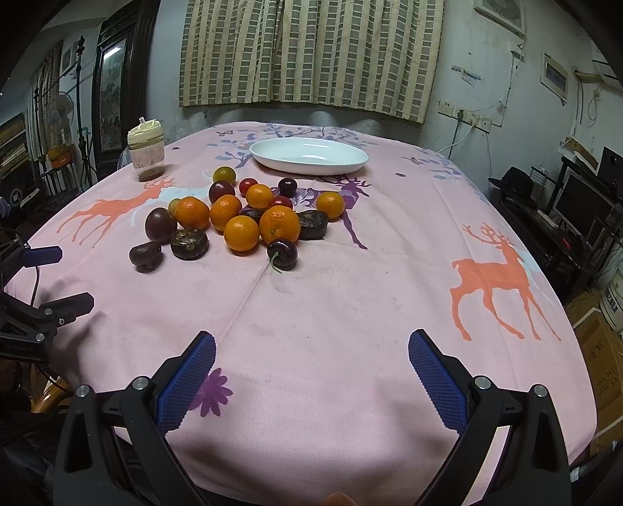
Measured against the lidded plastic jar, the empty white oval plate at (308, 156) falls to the right in the image.
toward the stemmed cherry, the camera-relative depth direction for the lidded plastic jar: closer
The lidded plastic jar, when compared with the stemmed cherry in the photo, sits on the left.
